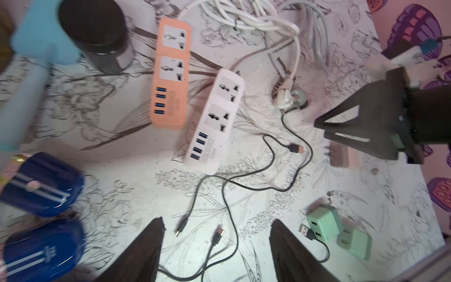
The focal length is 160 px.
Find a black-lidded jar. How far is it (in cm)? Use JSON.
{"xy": [91, 20], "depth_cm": 18.4}
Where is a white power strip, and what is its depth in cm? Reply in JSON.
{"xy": [207, 150], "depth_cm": 22.7}
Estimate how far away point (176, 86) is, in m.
0.230
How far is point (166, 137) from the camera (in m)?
0.245
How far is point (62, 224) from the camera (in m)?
0.179
